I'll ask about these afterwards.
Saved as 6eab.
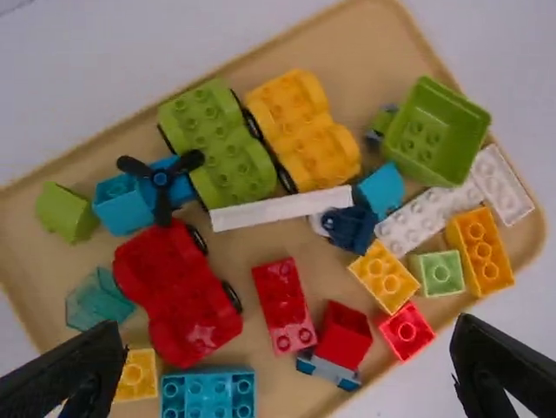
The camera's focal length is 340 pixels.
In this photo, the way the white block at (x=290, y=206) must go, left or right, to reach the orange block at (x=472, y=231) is right.
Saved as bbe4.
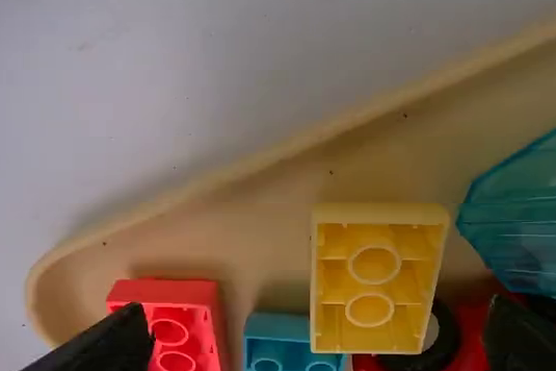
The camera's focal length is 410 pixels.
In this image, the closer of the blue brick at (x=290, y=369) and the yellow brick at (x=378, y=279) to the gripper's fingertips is the yellow brick.
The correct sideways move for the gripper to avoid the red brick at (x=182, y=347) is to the right.
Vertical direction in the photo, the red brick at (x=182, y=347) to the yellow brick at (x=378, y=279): up.
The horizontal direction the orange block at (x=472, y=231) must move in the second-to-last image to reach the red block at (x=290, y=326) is left.
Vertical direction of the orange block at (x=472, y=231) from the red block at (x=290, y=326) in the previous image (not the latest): up
